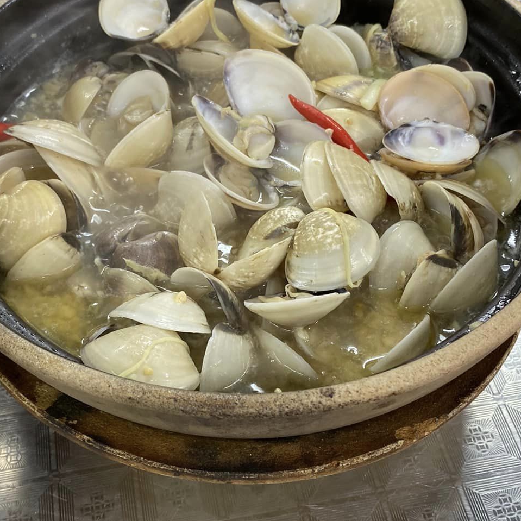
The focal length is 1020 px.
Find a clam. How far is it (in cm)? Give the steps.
Position in the image: (144, 356)
Endpoints: (83, 345), (198, 371)
Apparent span = √((198 − 83)² + (371 − 345)²) = 118 px
True span ≈ 4.1 cm
Depth = focal length × true span ÷ apparent span = 1020 × 4.1 ÷ 118 = 35.4 cm
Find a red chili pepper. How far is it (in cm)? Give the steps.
Position in the image: (327, 125)
Endpoints: (289, 95), (367, 157)
Apparent span = √((367 − 289)² + (157 − 95)²) = 100 px
True span ≈ 4.3 cm
Depth = focal length × true span ÷ apparent span = 1020 × 4.3 ÷ 100 = 43.9 cm
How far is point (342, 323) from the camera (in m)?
0.396
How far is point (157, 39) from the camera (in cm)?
46.6
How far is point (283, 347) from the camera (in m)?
0.371
